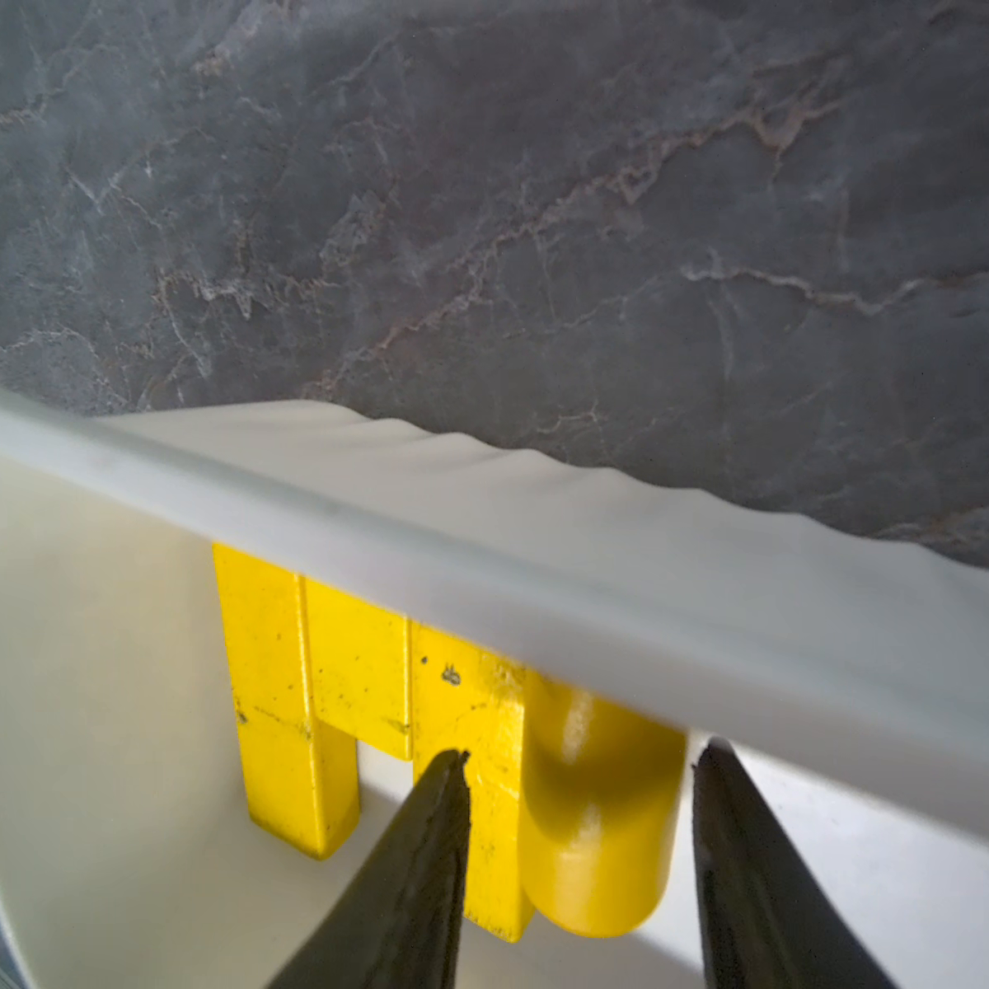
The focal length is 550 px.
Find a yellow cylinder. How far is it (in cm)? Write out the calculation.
Location: (597, 857)
Edges: (520, 804), (678, 803)
Size in the image = √((678 - 520)² + (804 - 803)²) = 158 px
Actual size ≈ 2.7 cm
Distance from the camera = focal length · actual size / size in the image = 550 · 2.7 / 158 = 9.4 cm
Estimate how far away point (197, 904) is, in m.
0.152
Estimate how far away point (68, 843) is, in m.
0.133
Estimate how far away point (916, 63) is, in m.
0.075
